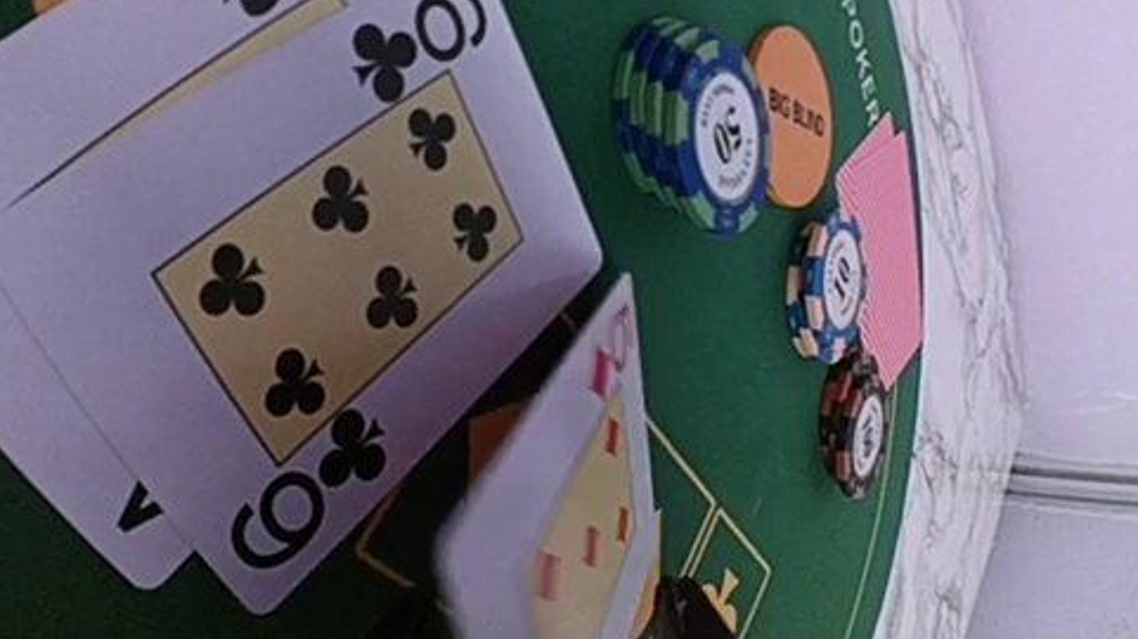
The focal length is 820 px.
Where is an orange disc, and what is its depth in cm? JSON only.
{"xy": [786, 65], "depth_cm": 20.7}
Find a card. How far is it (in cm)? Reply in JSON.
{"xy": [292, 273], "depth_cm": 10.4}
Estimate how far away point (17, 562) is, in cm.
7.4
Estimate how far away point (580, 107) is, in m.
0.15
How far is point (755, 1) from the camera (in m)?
0.20
